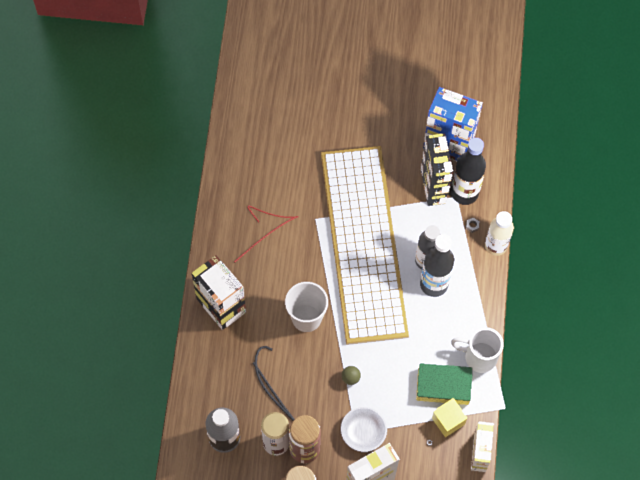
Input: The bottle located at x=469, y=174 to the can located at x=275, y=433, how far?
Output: 0.66 m
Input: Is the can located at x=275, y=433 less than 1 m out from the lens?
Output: No
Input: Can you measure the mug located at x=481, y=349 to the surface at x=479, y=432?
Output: 0.21 m
